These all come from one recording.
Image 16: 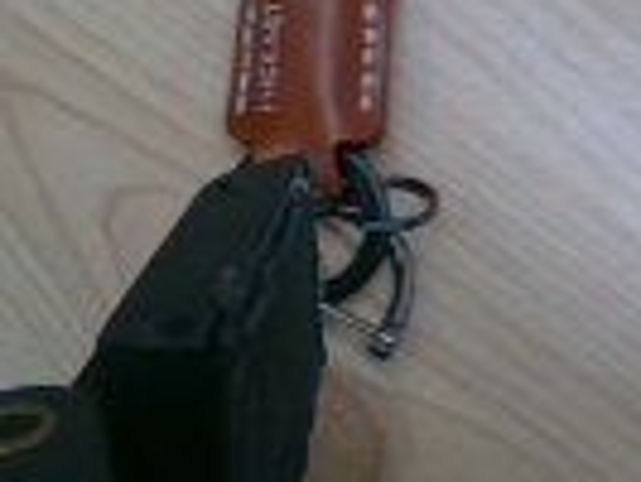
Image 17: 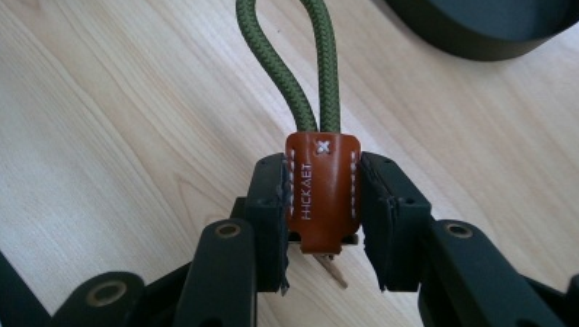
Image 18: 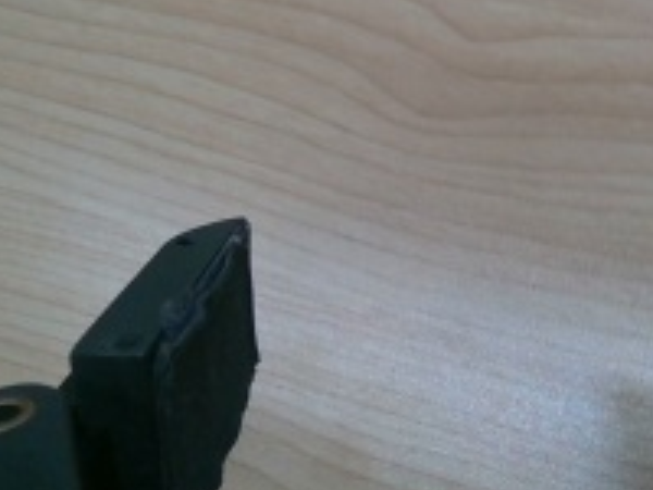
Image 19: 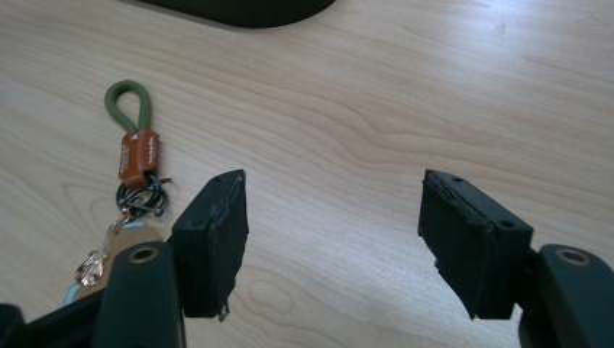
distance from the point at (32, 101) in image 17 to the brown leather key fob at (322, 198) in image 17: 20 centimeters
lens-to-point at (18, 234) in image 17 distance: 18 centimeters
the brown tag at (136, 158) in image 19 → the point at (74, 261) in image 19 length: 7 centimeters
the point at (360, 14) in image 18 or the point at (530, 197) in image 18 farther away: the point at (360, 14) in image 18
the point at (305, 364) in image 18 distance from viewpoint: 14 centimeters
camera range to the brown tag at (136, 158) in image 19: 20 centimeters
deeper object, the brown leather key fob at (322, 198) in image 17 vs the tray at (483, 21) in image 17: the tray
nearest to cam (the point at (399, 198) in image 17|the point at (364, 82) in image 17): the point at (399, 198) in image 17
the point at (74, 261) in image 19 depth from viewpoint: 18 centimeters
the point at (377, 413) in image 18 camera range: 13 centimeters
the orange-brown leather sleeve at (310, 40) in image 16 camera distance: 16 centimeters
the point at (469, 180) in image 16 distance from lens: 17 centimeters
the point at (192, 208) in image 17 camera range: 19 centimeters
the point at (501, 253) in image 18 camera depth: 14 centimeters
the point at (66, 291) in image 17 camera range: 18 centimeters
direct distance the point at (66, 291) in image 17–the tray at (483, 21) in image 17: 32 centimeters
